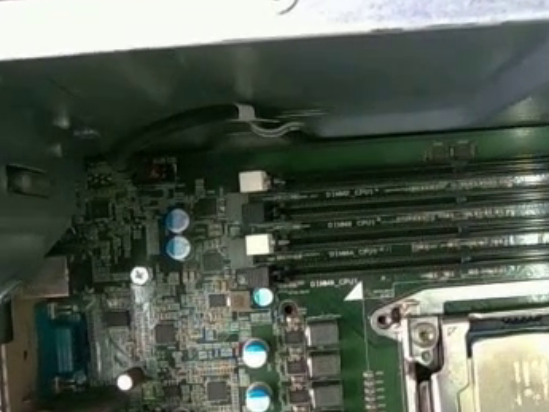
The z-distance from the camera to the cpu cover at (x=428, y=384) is 0.210m.
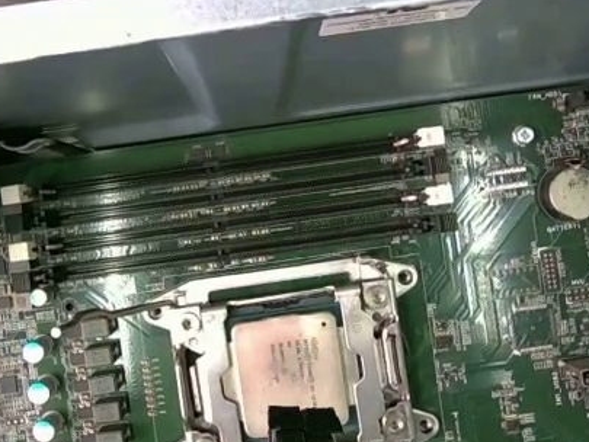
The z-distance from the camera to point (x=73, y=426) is 0.214m.
